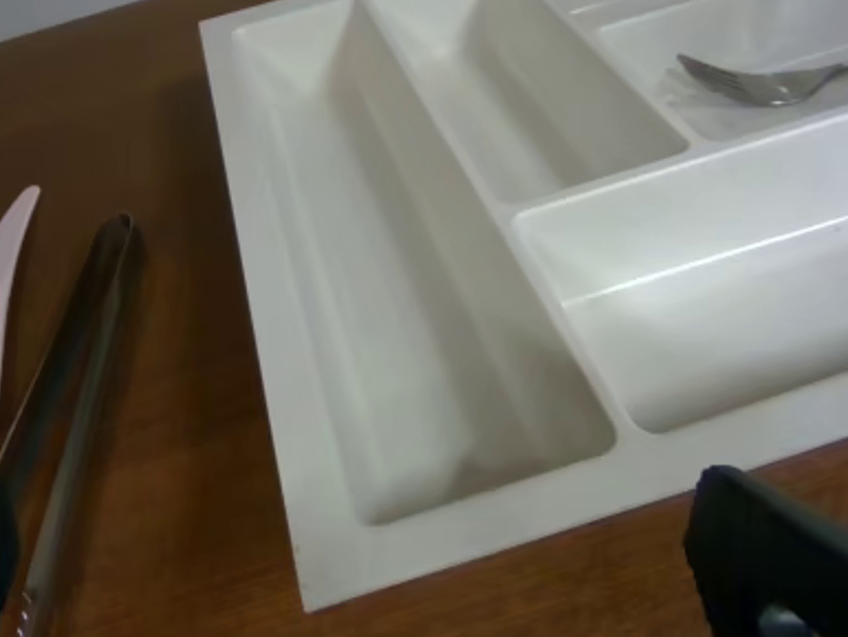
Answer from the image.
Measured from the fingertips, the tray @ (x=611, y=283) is 0.210 m away.
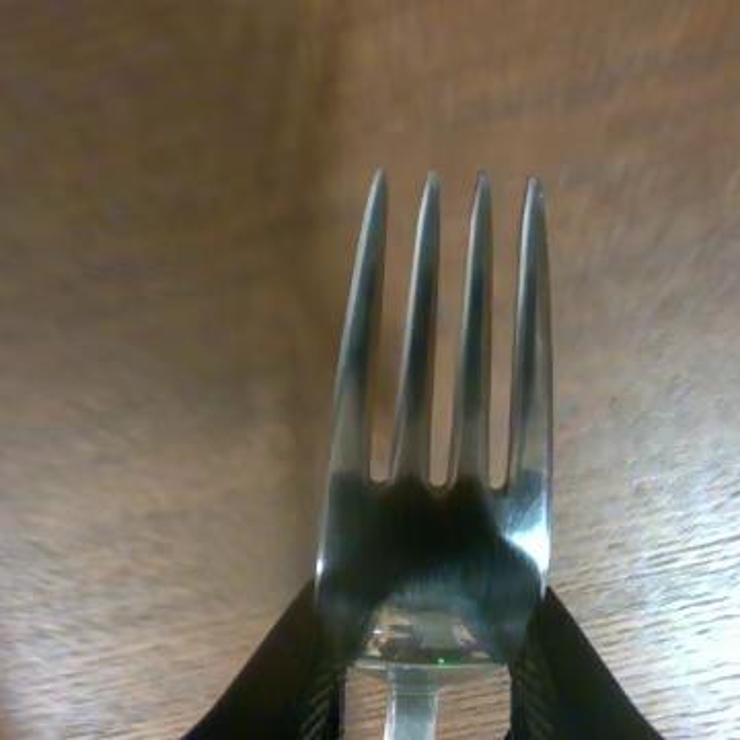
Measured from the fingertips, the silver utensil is 0.019 m away.
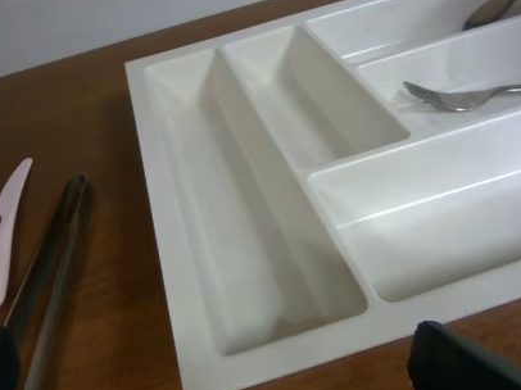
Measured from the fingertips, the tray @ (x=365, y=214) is 0.210 m away.
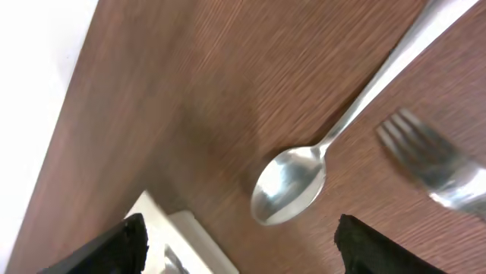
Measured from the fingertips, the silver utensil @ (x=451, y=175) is 0.132 m away.
